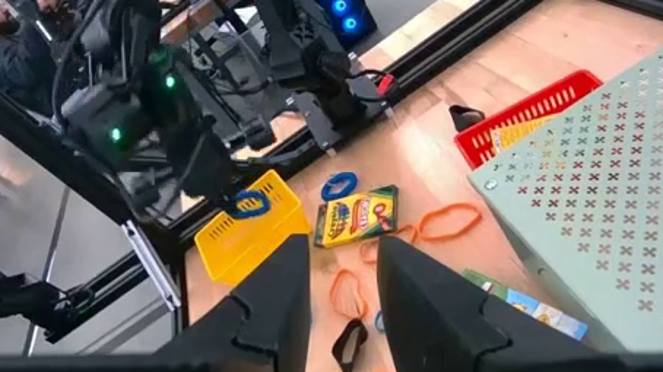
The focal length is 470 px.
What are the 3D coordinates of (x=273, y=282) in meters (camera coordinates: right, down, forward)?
(-0.010, 0.016, 0.079)

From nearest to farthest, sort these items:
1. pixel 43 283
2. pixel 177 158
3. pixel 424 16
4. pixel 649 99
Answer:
pixel 649 99, pixel 177 158, pixel 43 283, pixel 424 16

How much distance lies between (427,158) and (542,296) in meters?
0.242

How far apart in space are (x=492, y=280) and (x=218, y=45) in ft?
9.326

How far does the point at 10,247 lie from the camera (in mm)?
3419

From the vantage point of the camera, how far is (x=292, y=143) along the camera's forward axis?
30.50 inches

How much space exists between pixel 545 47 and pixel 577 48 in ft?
0.141

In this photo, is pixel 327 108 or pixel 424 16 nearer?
pixel 327 108

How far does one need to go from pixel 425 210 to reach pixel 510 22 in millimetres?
348

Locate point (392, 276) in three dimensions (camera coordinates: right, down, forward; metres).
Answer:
(0.012, 0.018, 0.095)

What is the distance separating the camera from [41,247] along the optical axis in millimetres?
3123

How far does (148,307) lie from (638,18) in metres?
2.088

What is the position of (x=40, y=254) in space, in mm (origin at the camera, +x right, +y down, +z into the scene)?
(-1941, 457, 3051)

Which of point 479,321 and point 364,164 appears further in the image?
point 364,164

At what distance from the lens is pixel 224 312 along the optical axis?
6.8 cm

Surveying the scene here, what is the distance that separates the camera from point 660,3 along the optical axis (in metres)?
0.574

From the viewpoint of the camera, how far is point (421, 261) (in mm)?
90

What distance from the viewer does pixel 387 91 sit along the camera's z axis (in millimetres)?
733

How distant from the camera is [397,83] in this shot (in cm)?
73.9

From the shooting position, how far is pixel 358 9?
258.8 centimetres

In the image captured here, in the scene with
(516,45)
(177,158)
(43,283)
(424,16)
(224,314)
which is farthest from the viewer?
(424,16)

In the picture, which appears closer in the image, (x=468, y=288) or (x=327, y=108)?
(x=468, y=288)

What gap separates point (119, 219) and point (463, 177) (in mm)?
500
